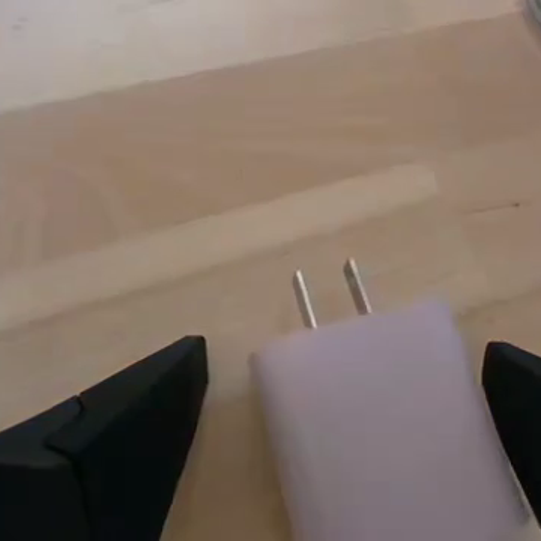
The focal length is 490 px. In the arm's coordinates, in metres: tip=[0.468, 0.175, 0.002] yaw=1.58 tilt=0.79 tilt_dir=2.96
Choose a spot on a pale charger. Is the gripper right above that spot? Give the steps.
Pale charger: at (391, 414)
Spot straight below the gripper: (342, 360)
Gap right in the image ≈ 0.002 m
Gap up in the image ≈ -0.015 m
Image right, in the arm's axes = (cos(yaw), sin(yaw)) = (cos(1.58), sin(1.58)) = (-0.009, 1.000)
Image up, in the arm's axes = (-sin(yaw), cos(yaw)) = (-1.000, -0.009)
Move = gap right × image right + gap up × image up = 0.002 × (-0.009, 1.000) + (-0.015) × (-1.000, -0.009) = (0.015, 0.002) m
Target = tip + move = (0.468, 0.175) + (0.015, 0.002) = (0.483, 0.177) m
Distance to move = √(0.015² + 0.002²) = 0.015 m
Lined up (within 0.02 m)? 0.015 < 0.02, so yes
